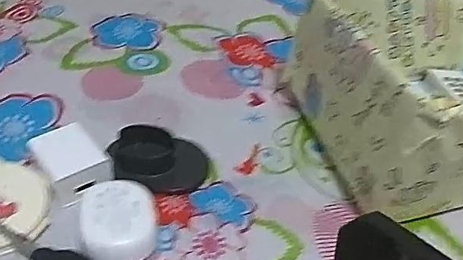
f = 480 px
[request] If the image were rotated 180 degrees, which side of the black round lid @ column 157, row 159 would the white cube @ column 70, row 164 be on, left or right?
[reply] Right.
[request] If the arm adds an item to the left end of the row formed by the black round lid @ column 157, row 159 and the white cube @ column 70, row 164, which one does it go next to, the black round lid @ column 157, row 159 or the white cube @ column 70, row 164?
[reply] The white cube.
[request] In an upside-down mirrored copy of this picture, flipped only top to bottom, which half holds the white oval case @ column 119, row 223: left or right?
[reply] Left.
